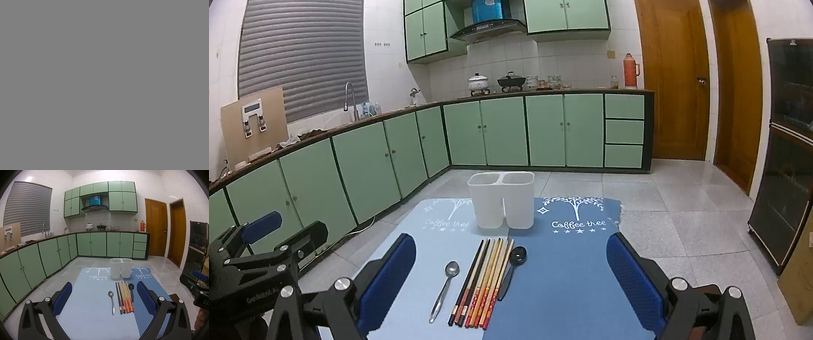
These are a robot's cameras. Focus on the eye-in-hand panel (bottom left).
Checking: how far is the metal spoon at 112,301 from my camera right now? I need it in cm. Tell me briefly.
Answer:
The depth of the metal spoon at 112,301 is 35.7 cm.
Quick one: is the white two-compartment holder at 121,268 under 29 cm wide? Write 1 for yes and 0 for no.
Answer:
1
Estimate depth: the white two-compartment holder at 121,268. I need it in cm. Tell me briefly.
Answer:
Measured from the camera, the white two-compartment holder at 121,268 is 52.5 cm away.
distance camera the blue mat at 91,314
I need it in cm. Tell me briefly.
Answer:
Along the camera's viewing axis, the blue mat at 91,314 is 28.4 cm out.
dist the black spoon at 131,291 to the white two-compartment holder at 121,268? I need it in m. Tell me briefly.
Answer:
Straight-line distance, the black spoon at 131,291 to the white two-compartment holder at 121,268: 0.173 m.
